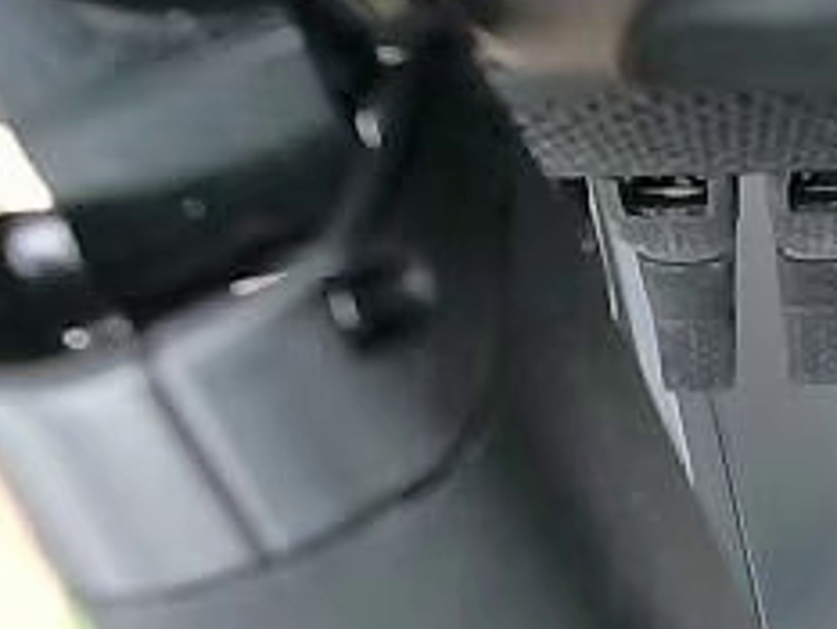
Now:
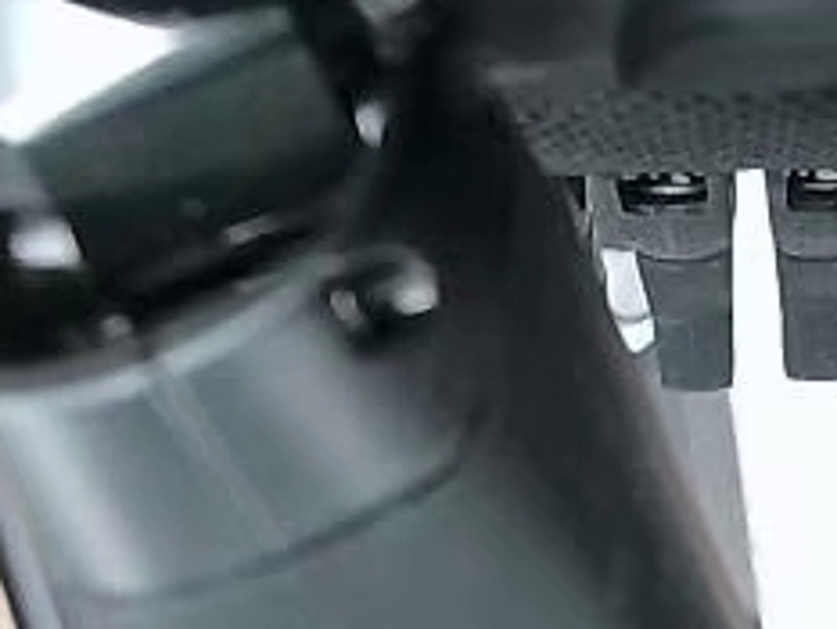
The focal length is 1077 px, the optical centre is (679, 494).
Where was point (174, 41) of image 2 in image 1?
moved
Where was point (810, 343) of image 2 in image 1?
on the gripper
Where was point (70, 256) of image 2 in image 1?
on the gripper
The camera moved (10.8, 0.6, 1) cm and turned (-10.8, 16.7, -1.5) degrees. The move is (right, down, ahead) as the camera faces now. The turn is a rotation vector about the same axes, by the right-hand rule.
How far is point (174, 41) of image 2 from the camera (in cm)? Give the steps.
Match in image 1: it moved, so can't triangulate
Estimated depth ≈ 5.5 cm
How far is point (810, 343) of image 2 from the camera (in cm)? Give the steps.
Match in image 1: it moves with the camera, so can't triangulate
Estimated depth ≈ 17.4 cm
